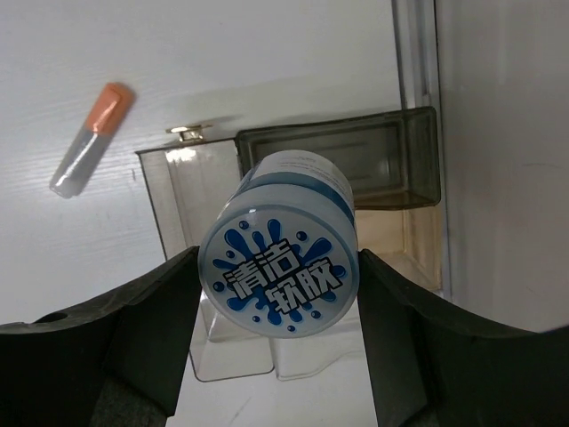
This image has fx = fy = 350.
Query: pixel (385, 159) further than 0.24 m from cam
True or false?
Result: true
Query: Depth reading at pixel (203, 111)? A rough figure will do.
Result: 0.33 m or so.
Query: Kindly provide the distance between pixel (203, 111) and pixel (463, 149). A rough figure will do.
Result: I get 0.26 m.
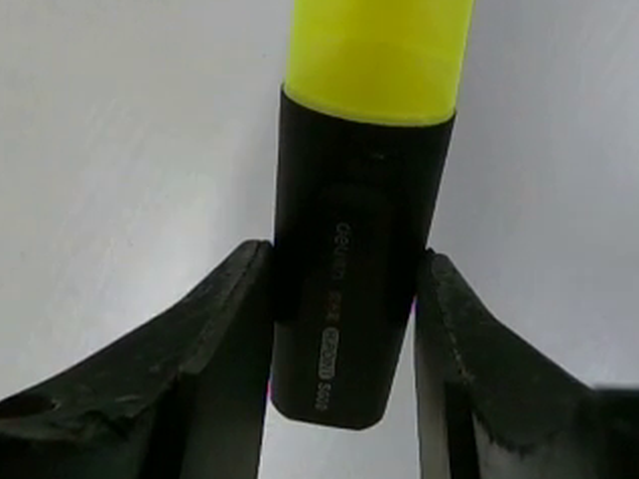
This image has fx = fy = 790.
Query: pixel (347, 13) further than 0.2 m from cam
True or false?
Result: false
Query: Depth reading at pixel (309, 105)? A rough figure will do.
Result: 0.12 m or so.
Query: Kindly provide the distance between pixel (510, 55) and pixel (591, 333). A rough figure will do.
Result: I get 0.11 m.
